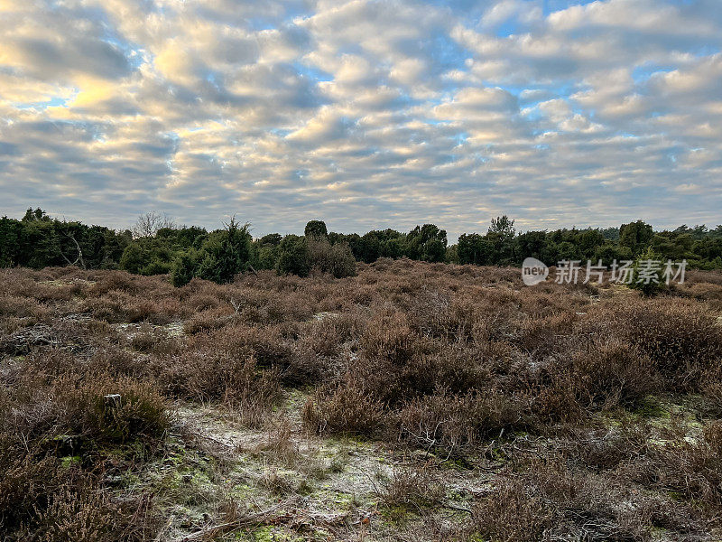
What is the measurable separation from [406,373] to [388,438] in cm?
105

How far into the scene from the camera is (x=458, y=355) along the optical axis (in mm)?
4832

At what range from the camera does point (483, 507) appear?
2607mm

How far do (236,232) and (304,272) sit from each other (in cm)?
477

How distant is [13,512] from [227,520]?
119 centimetres

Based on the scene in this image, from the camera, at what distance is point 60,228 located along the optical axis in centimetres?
3120

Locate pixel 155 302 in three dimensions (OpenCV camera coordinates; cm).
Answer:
(-559, 85, 1027)

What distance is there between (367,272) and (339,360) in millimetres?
15644

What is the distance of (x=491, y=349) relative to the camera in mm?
5492

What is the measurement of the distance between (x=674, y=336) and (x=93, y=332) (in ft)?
30.9

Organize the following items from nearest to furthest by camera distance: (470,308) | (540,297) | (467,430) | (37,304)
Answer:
1. (467,430)
2. (470,308)
3. (37,304)
4. (540,297)

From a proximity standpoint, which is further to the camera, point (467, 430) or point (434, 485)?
point (467, 430)

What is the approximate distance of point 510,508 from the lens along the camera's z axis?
246 centimetres

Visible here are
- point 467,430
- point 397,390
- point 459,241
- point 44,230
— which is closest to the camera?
point 467,430

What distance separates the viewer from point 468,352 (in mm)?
5098

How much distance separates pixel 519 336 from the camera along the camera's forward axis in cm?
651

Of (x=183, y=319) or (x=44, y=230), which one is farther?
(x=44, y=230)

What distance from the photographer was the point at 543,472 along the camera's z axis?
2.85 meters

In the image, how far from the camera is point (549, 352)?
223 inches

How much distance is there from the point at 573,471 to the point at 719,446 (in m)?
1.22

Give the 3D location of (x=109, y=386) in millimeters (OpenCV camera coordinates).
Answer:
(-2133, 976, 3199)

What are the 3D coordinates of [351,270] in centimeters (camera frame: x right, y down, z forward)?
(-53, -3, 2100)
